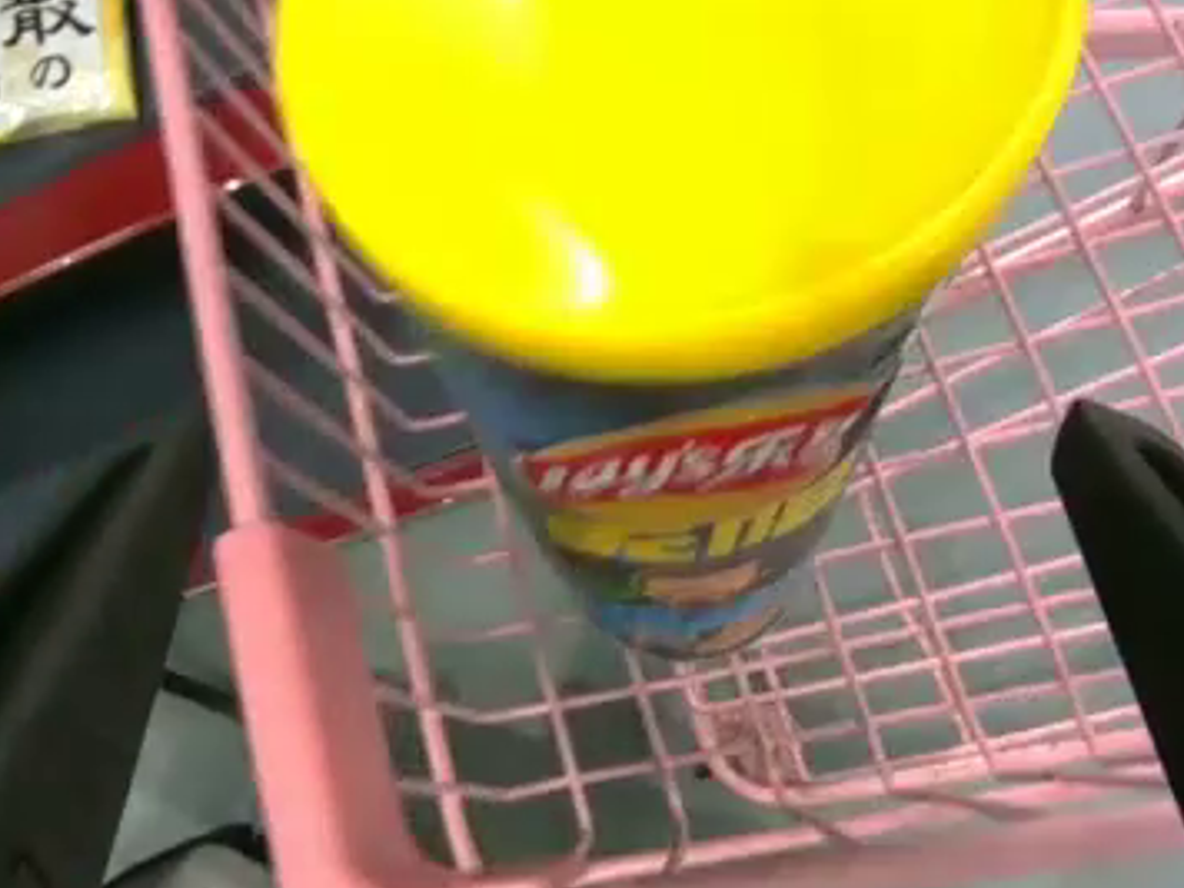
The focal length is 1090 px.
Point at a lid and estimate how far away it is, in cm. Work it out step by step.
Location: (670, 94)
Edge pixels: (291, 129), (1045, 129)
Size in the image = 1045 - 291 = 754 px
Real size ≈ 5.7 cm
Distance from the camera = focal length * real size / size in the image = 1090 * 5.7 / 754 = 8.2 cm
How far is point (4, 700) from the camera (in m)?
0.084
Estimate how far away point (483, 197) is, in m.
0.083
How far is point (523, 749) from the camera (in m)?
0.914
